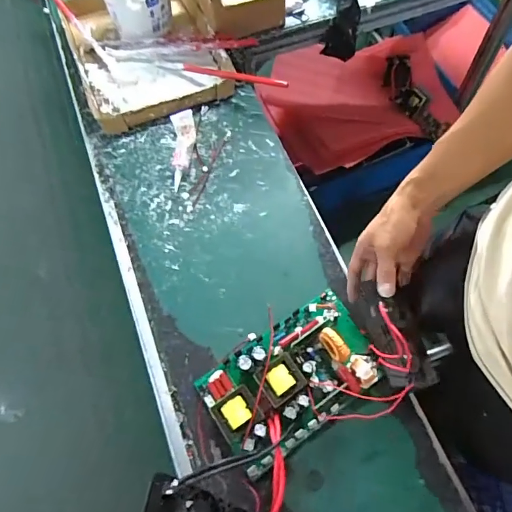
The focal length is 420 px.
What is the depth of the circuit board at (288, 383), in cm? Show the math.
Opposite edges: (221, 433), (358, 328)
Physical size ≈ 20.7 cm
Size in the image = √((358 − 221)² + (433 − 328)²) = 173 px
Depth = focal length × physical size / size in the image = 420 × 20.7 / 173 = 50.3 cm
